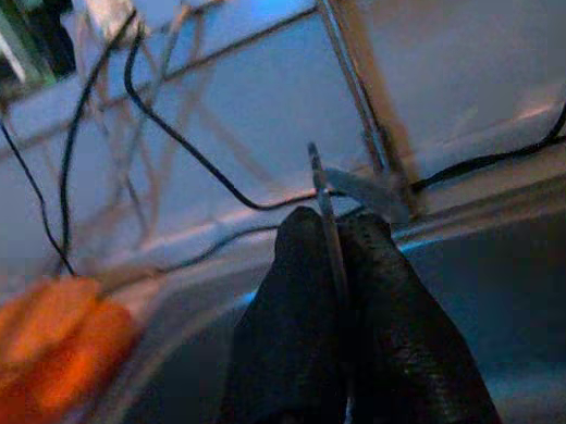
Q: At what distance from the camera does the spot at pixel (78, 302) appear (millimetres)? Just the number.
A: 396
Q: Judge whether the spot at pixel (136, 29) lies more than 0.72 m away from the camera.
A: No.
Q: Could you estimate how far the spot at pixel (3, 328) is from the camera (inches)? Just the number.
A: 16.8
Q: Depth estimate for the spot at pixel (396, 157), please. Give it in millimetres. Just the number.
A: 368
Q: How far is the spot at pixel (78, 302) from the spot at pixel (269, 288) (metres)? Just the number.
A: 0.378
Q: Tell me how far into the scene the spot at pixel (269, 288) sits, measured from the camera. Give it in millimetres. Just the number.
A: 71
